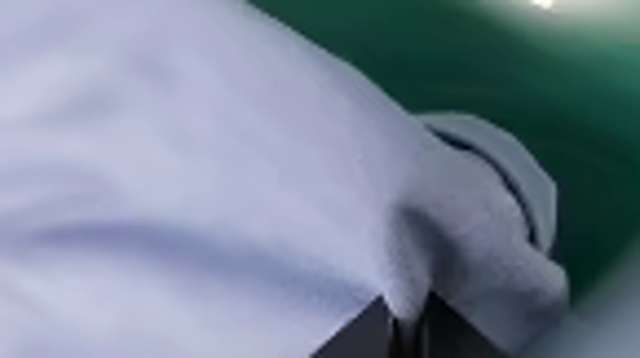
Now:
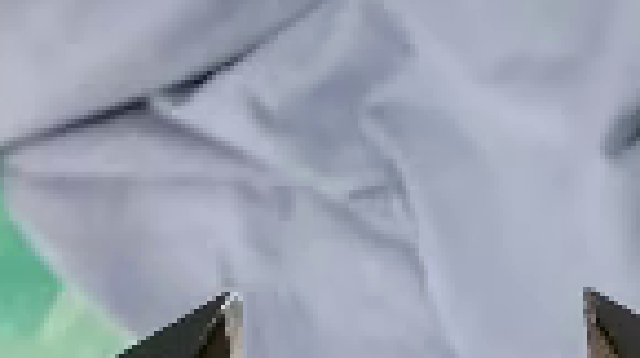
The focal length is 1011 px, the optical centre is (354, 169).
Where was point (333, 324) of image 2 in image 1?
out of view
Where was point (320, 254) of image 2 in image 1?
out of view
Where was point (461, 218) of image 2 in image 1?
out of view
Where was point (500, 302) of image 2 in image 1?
out of view
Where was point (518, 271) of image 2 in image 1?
out of view
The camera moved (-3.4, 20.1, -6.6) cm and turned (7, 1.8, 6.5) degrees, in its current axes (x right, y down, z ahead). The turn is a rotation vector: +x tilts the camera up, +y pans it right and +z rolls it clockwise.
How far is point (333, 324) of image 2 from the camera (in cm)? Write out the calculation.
In image 1: out of view, so can't triangulate
Depth by eye ≈ 41.4 cm
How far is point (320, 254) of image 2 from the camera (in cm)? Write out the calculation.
In image 1: out of view, so can't triangulate
Depth by eye ≈ 41.6 cm
